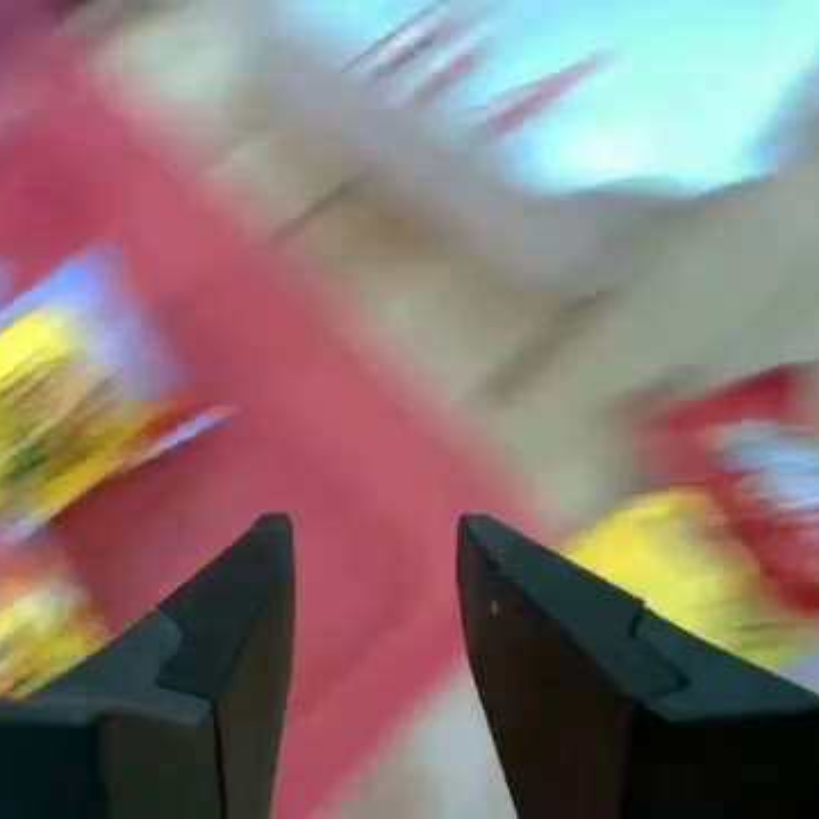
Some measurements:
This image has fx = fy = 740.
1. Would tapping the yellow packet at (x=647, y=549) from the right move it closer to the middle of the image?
Yes
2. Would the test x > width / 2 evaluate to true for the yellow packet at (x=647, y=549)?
Yes
